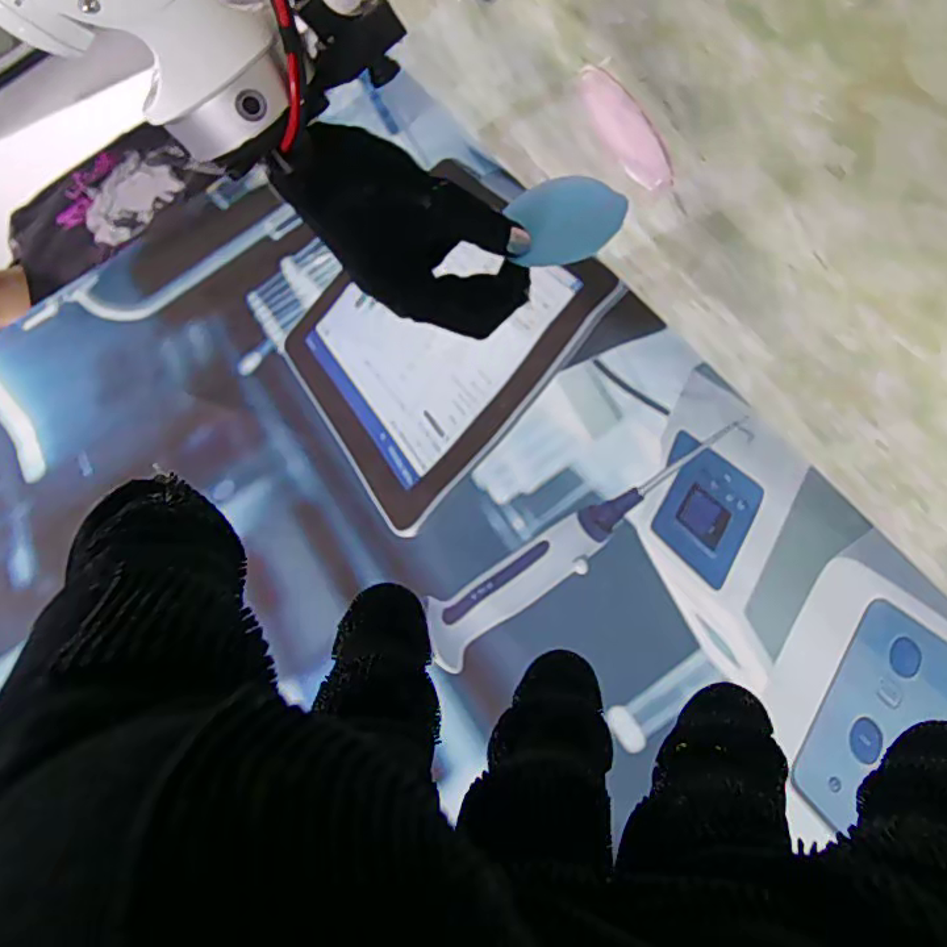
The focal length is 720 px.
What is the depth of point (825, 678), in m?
0.567
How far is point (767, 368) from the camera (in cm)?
51.9
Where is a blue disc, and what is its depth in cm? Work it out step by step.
Position in the image: (568, 212)
Opposite edges: (523, 229), (626, 207)
Size in the image = √((626 − 523)² + (229 − 207)²) = 105 px
True size ≈ 6.0 cm
Depth = focal length × true size / size in the image = 720 × 6.0 / 105 = 41.1 cm
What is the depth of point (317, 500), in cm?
80.0
